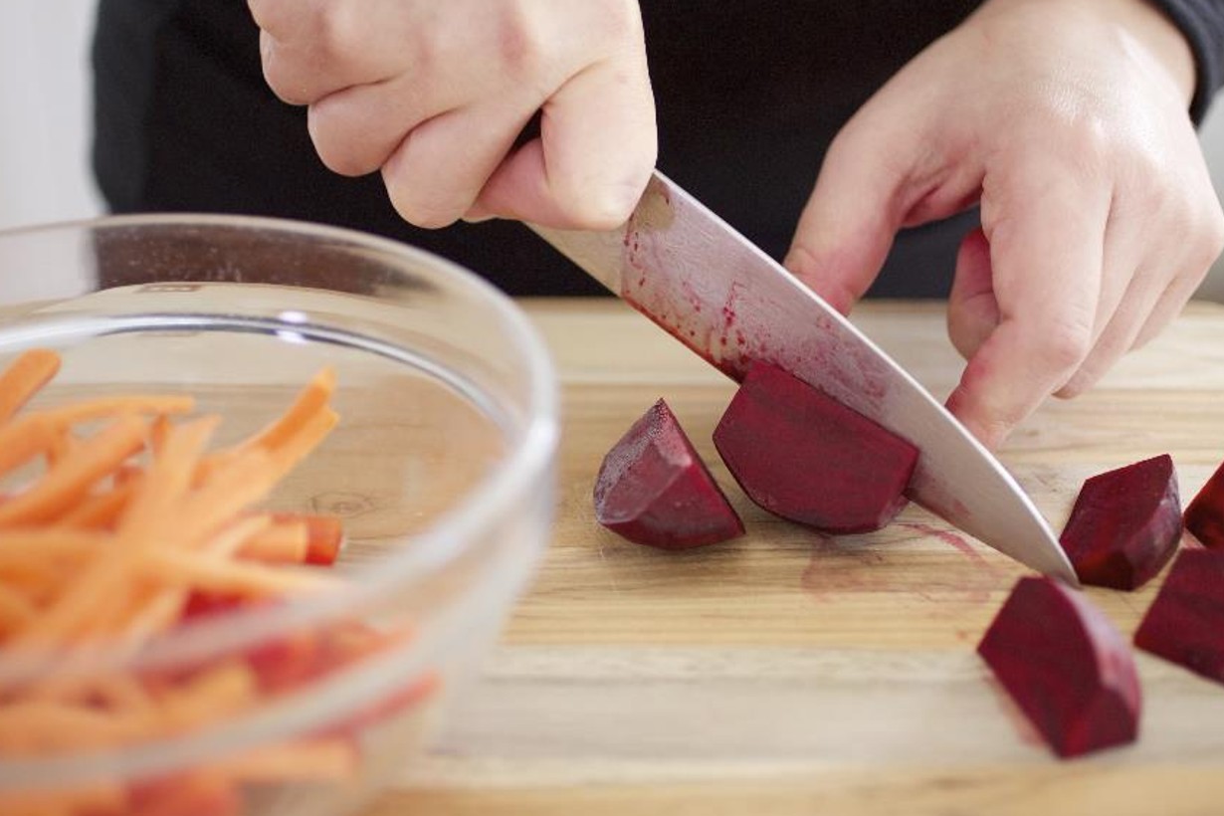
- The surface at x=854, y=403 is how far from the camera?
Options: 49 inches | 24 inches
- 24 inches
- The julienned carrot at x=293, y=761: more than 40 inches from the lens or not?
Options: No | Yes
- No
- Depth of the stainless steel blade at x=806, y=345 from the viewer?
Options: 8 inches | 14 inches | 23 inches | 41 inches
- 23 inches
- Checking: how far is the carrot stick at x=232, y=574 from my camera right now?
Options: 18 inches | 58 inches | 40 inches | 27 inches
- 18 inches
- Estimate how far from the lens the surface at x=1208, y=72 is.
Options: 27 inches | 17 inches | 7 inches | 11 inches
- 27 inches
